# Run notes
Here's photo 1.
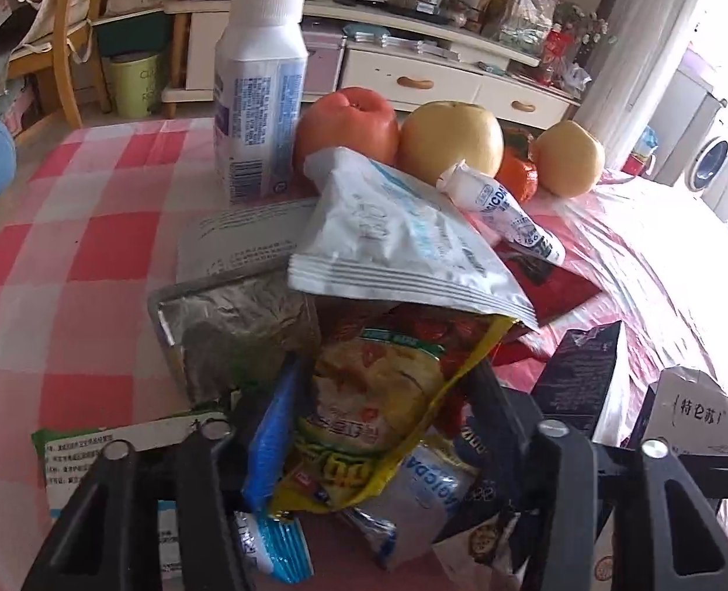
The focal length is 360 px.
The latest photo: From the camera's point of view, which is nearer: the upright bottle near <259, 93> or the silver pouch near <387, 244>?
the silver pouch
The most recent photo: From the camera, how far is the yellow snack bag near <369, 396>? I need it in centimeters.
10cm
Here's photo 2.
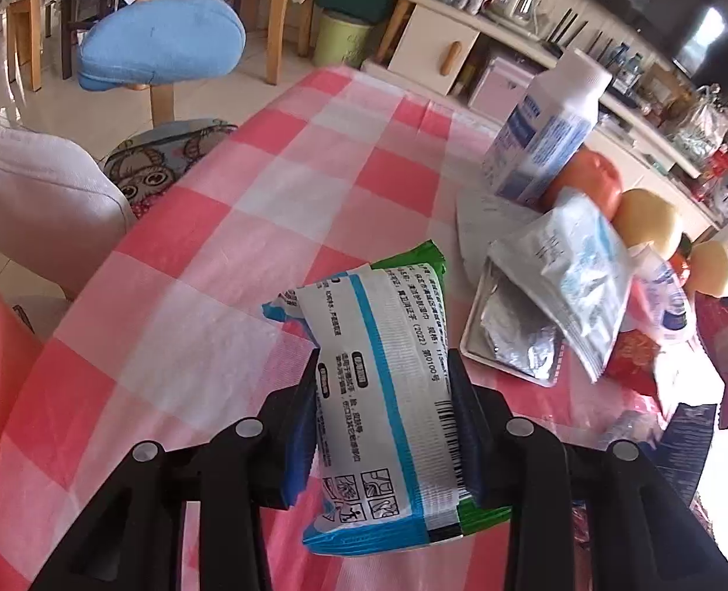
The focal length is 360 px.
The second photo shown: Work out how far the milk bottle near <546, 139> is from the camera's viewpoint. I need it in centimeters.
22cm
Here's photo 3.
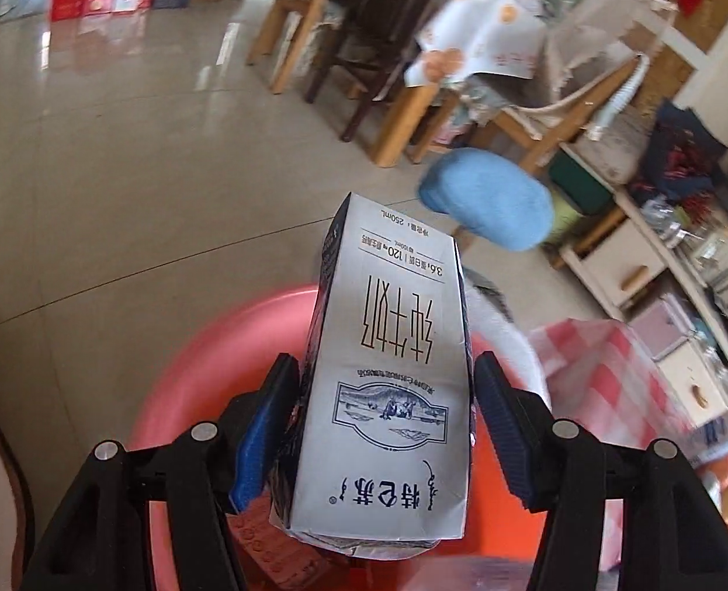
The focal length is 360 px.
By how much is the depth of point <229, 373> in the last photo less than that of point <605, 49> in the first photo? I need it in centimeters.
99cm
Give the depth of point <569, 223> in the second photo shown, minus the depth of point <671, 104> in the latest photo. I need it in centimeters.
-69cm
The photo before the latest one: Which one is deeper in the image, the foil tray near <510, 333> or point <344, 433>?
the foil tray near <510, 333>
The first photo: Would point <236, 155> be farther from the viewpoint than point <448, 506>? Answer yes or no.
yes
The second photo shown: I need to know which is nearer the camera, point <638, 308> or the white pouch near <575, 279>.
the white pouch near <575, 279>
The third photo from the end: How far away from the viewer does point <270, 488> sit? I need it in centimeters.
8cm
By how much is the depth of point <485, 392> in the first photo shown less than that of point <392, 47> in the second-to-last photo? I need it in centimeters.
99cm
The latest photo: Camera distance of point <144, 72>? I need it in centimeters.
111cm
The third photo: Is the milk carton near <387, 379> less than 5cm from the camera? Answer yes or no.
no
